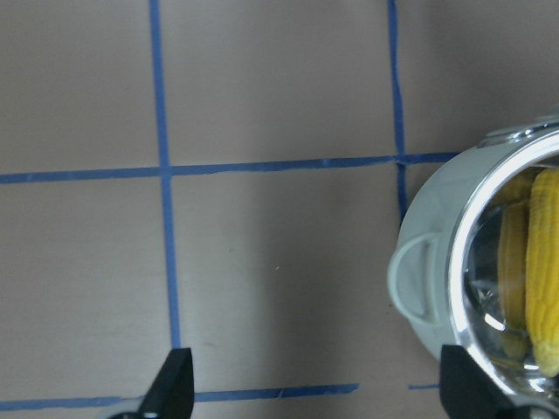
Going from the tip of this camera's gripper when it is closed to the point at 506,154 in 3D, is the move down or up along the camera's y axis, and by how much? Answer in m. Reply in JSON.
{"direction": "up", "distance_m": 0.099}

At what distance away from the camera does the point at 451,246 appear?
0.288 meters

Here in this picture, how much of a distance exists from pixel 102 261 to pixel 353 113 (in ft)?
0.987

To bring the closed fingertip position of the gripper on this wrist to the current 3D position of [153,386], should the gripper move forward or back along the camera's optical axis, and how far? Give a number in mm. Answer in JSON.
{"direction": "back", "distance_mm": 40}

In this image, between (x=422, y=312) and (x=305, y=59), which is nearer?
(x=422, y=312)

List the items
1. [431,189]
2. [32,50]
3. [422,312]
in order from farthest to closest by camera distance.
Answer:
[32,50] → [431,189] → [422,312]

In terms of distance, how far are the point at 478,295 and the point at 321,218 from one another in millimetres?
167

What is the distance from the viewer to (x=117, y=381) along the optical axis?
0.418m

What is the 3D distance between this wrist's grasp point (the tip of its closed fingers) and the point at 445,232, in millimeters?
176

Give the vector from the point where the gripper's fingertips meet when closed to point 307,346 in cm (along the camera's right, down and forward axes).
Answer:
(1.4, 8.3, 26.0)

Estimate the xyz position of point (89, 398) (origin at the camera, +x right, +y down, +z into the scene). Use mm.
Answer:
(-199, 194, 418)

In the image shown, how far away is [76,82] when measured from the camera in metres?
0.417

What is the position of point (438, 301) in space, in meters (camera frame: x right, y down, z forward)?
(0.117, 0.067, 0.301)

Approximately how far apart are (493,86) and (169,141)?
1.120 ft

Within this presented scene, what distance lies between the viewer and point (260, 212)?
0.419 meters

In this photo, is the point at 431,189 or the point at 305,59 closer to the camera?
the point at 431,189

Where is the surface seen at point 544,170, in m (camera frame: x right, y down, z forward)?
(0.225, -0.035, 0.347)

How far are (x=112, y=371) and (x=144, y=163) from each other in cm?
21.8

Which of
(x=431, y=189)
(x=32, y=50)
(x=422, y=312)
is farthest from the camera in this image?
(x=32, y=50)

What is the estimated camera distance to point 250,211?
1.375ft

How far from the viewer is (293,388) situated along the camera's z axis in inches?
16.56

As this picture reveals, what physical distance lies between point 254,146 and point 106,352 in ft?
0.860

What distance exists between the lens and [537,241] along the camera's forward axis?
0.345 meters

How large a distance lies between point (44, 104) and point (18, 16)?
0.096 m

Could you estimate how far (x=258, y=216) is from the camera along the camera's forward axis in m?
0.419

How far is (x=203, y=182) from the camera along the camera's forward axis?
16.48 inches

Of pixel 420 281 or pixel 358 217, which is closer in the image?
pixel 420 281
